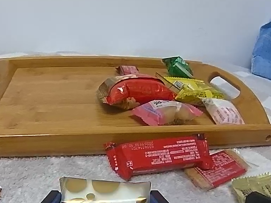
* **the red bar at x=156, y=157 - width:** 28mm
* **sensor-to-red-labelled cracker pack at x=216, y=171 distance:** 220mm
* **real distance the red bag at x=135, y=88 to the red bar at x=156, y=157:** 100mm
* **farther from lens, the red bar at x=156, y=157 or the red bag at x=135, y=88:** The red bag
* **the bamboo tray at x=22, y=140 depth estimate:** 217mm
